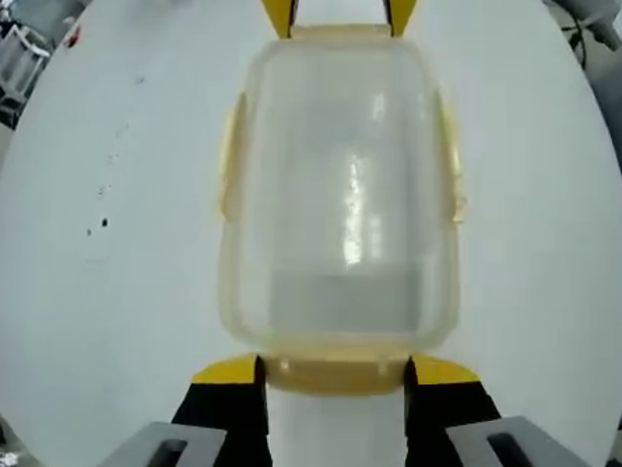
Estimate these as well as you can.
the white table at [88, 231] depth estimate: 0.291 metres
